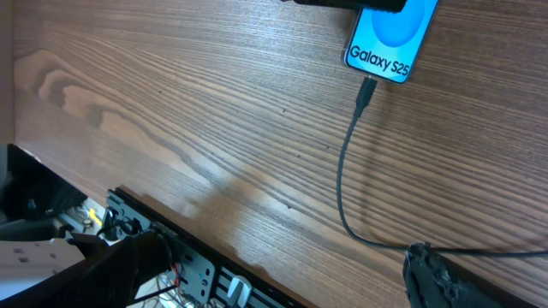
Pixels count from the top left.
<question>Ignoring left-right and up-down, how far ahead of the fingers along the gripper's pointing direction is the phone @ (x=387, y=38)?
1: 12 in 2: 7 in</question>
<answer>2</answer>
<question>Should the arm shift up or down, in the image from its camera, to be aimed at the phone @ (x=387, y=38)?
1: up 2: down</question>
<answer>1</answer>
